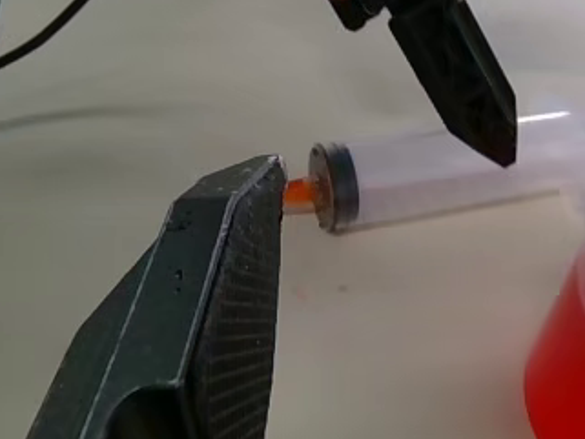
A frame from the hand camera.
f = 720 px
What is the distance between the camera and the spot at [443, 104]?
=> The photo places the spot at [443, 104] at a depth of 252 mm.
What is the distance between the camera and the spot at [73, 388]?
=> The photo places the spot at [73, 388] at a depth of 65 mm.
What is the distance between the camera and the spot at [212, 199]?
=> The photo places the spot at [212, 199] at a depth of 80 mm.
